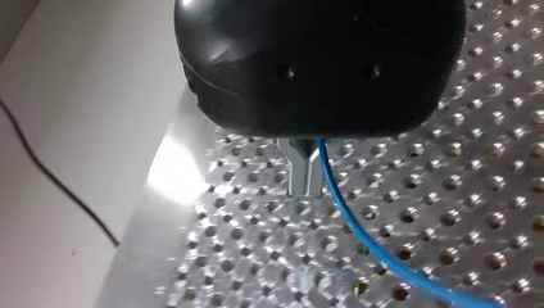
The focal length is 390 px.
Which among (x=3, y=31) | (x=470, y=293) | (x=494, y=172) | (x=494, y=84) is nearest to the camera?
(x=470, y=293)

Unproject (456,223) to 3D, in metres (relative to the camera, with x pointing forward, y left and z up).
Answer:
(0.199, -0.092, -0.031)

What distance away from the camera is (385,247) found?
0.680ft

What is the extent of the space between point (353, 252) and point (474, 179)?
7.4cm

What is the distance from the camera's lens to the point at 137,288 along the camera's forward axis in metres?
0.254

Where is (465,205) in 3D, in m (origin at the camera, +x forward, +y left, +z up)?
(0.202, -0.098, -0.022)

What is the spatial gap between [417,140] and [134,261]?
20.0 centimetres

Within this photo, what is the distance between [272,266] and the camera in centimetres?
22.6

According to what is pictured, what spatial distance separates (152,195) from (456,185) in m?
0.204

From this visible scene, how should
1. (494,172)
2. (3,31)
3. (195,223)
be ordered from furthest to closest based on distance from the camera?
(3,31), (195,223), (494,172)

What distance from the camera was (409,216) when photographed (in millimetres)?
210

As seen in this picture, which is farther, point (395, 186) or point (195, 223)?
point (195, 223)

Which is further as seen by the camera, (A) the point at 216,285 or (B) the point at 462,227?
(A) the point at 216,285

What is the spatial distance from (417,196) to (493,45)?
111 millimetres

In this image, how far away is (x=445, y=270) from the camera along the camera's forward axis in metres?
0.191

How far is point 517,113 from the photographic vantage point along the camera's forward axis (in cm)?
21.5

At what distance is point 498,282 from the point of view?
0.591 ft

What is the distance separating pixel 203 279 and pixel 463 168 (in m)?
0.163

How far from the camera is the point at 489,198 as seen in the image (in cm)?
19.9

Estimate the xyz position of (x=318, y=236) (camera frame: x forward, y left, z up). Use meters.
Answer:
(0.225, -0.025, -0.043)

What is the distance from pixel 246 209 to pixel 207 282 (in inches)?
1.99

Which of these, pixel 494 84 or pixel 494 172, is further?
pixel 494 84

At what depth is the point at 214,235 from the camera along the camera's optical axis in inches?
9.91
